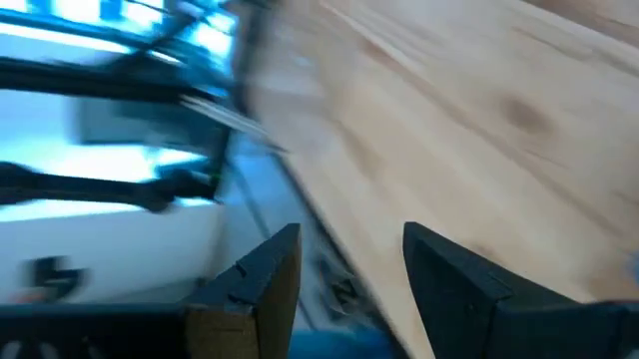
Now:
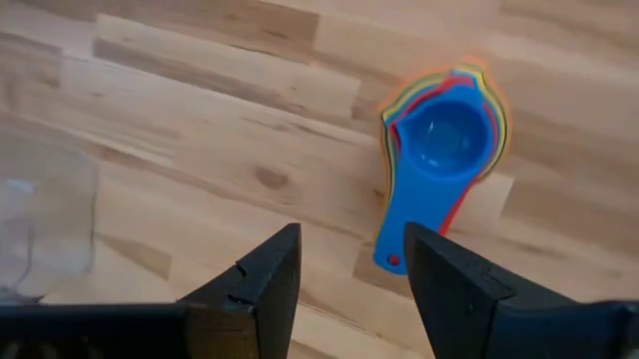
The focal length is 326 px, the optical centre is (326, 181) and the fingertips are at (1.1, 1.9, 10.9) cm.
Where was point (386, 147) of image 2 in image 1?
out of view
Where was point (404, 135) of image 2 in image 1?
out of view
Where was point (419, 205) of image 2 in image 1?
out of view
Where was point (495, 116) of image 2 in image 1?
out of view
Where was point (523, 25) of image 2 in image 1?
out of view
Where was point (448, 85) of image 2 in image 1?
out of view
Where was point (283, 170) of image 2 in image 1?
[550, 112]
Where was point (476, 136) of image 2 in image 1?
out of view
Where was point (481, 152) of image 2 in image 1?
out of view
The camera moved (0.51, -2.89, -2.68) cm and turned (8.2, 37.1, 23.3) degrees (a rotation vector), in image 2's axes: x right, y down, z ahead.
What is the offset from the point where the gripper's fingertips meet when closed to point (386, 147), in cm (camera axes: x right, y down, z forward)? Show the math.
Same point in image 1: out of view, so can't triangulate
Depth ~ 22.2 cm
Right of the camera = (x - centre x) * depth / focal length = (386 - 326) * 22.2 / 326 = 4.1 cm
Down from the camera = (y - centre y) * depth / focal length = (147 - 181) * 22.2 / 326 = -2.3 cm
From the fingertips = (right, down, depth) - fingertips = (4.1, -2.3, 22.2) - (1.1, 1.9, 10.9) = (3.0, -4.2, 11.3) cm
Between the fingers? no
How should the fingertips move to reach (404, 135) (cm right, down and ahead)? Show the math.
Same point in image 1: out of view, so can't triangulate
Depth ~ 20.7 cm
Right of the camera = (x - centre x) * depth / focal length = (404 - 326) * 20.7 / 326 = 5.0 cm
Down from the camera = (y - centre y) * depth / focal length = (135 - 181) * 20.7 / 326 = -2.9 cm
From the fingertips = (right, down, depth) - fingertips = (5.0, -2.9, 20.7) - (1.1, 1.9, 10.9) = (3.9, -4.8, 9.8) cm
Between the fingers? no
